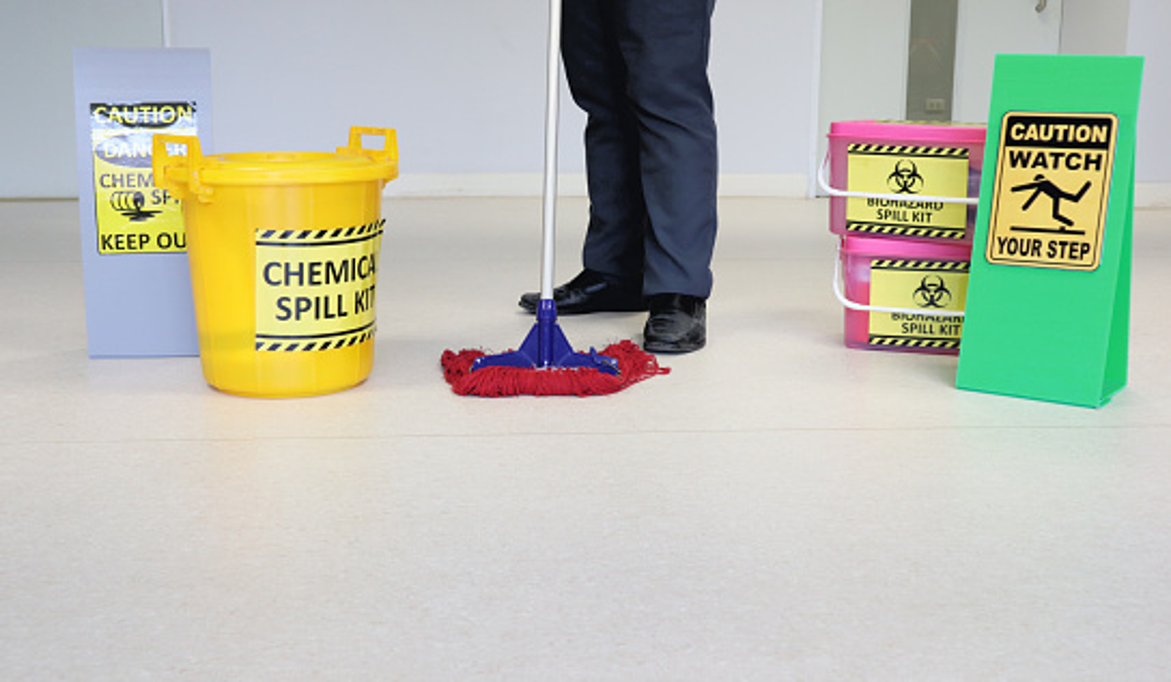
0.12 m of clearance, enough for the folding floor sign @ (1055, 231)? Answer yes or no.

No

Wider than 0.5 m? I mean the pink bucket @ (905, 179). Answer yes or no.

No

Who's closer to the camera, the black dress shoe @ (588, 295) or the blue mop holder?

The blue mop holder

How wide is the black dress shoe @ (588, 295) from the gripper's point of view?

Approx. 0.09 m

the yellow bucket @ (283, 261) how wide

Approx. 0.45 m

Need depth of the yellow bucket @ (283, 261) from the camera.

Approx. 3.46 m

